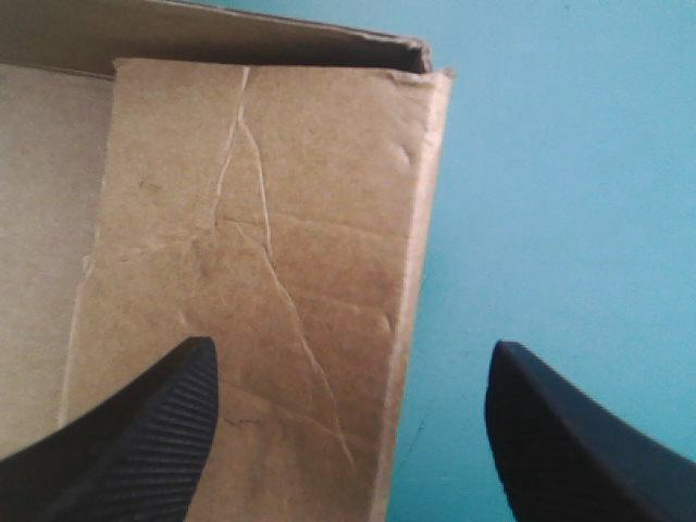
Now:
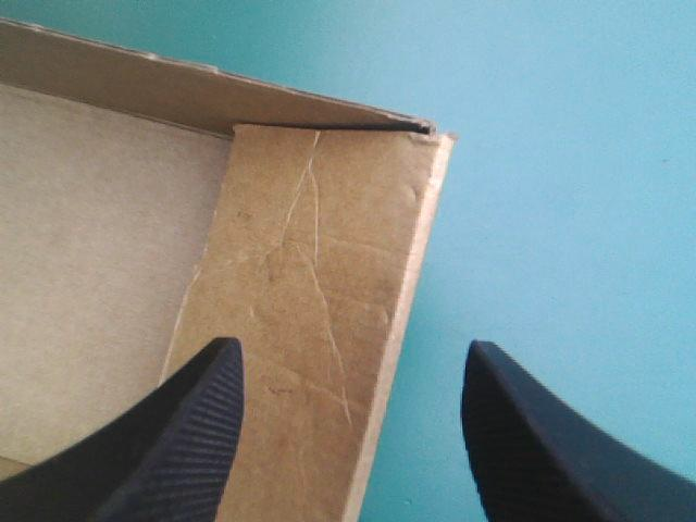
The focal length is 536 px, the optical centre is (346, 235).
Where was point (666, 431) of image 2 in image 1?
[531, 313]
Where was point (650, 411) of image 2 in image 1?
[516, 293]
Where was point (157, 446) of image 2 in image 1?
on the gripper
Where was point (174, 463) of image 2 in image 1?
on the gripper
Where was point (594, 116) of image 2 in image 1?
out of view
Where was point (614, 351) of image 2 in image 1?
[481, 229]
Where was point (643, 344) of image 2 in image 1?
[511, 221]
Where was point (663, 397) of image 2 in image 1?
[530, 278]
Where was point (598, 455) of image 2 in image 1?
on the gripper
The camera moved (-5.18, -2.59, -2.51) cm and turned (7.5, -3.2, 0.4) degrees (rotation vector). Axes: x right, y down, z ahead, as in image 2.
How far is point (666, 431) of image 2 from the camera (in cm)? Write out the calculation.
Same point in image 1: (531, 313)
Lens distortion: small
Corrected for the turn = (531, 313) rotated by (-7.5, 3.2, -0.4) degrees = (572, 388)
Disparity in x = 572 - 666 = -94 px
Pixels from centre = 572 - 346 = 226 px
Depth = (focal length * move right - pixels from centre * move ahead) / disparity = (536 * (-5.18) - 226 * (-2.51)) / (-94) = (-2776.48 - (-567.26)) / (-94) = -2209.22 / (-94) = 23.5 cm
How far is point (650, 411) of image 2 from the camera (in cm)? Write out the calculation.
Same point in image 1: (516, 293)
Lens distortion: small
Corrected for the turn = (516, 293) rotated by (-7.5, 3.2, -0.4) degrees = (555, 366)
Disparity in x = 555 - 650 = -95 px
Pixels from centre = 555 - 346 = 209 px
Depth = (focal length * move right - pixels from centre * move ahead) / disparity = (536 * (-5.18) - 209 * (-2.51)) / (-95) = (-2776.48 - (-524.59)) / (-95) = -2251.89 / (-95) = 23.7 cm
